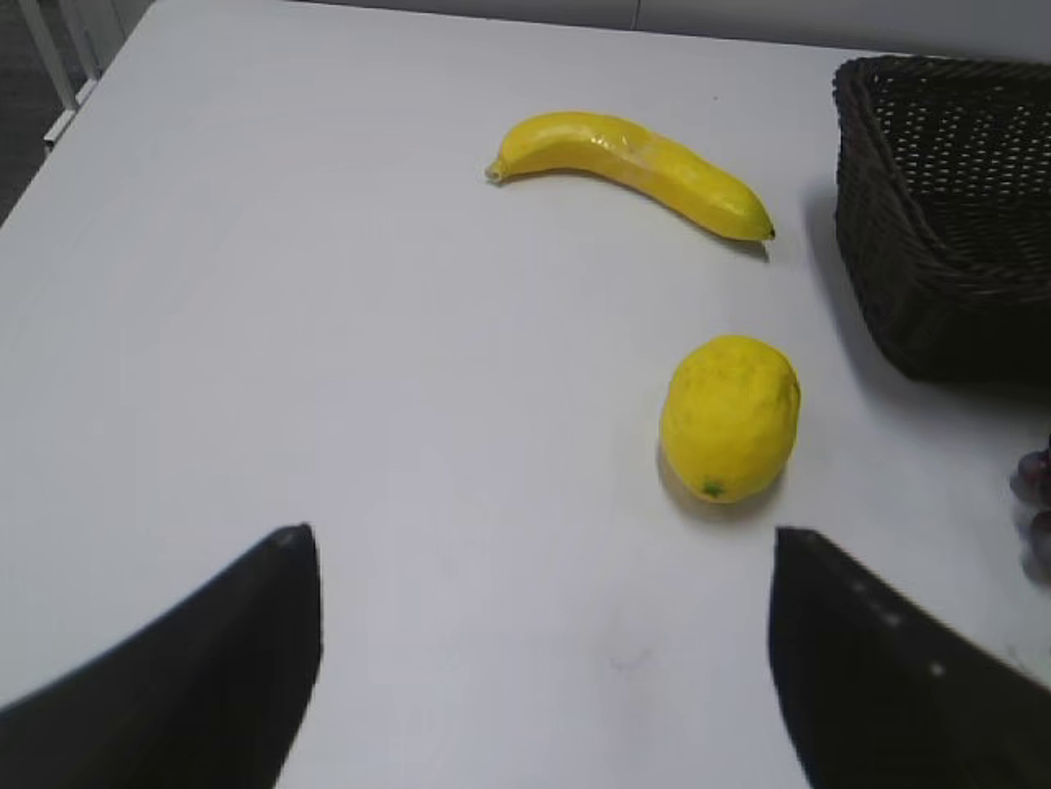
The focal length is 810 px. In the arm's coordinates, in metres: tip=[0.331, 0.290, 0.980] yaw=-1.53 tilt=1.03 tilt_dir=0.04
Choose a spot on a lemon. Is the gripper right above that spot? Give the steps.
Lemon: pixel (731, 415)
Where the gripper would land: below the image
Gap right in the image ≈ 0.090 m
Gap up in the image ≈ 0.158 m
Image right, in the arm's axes = (cos(yaw), sin(yaw)) = (cos(-1.53), sin(-1.53)) = (0.041, -0.999)
Image up, in the arm's axes = (-sin(yaw), cos(yaw)) = (0.999, 0.041)
Move = gap right × image right + gap up × image up = 0.090 × (0.041, -0.999) + 0.158 × (0.999, 0.041) = (0.162, -0.083) m
Target = tip + move = (0.331, 0.290) + (0.162, -0.083) = (0.493, 0.207) m
Length of the move = √(0.162² + (-0.083)²) = 0.182 m
Lined up (within 0.02 m)? 0.182 ≥ 0.02, so no
